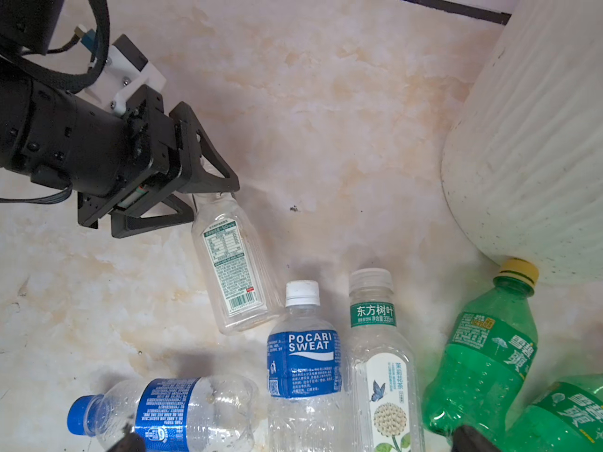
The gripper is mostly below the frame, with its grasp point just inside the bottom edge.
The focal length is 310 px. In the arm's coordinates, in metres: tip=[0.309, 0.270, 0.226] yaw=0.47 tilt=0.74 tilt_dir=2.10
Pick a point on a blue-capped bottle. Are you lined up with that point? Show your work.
Blue-capped bottle: at (191, 417)
Going straight down, the gripper lands at: (306, 394)
Error right in the picture ≈ -0.088 m
Error up in the picture ≈ -0.016 m
Picture right, in the arm's axes = (cos(yaw), sin(yaw)) = (cos(0.47), sin(0.47)) = (0.892, 0.453)
Picture up, in the arm's axes = (-sin(yaw), cos(yaw)) = (-0.453, 0.892)
Move = error right × picture right + error up × picture up = -0.088 × (0.892, 0.453) + (-0.016) × (-0.453, 0.892) = (-0.071, -0.054) m
Target = tip + move = (0.309, 0.270) + (-0.071, -0.054) = (0.238, 0.216) m
Length of the move = √((-0.071)² + (-0.054)²) = 0.089 m
Lined up (within 0.02 m)? 0.089 ≥ 0.02, so no
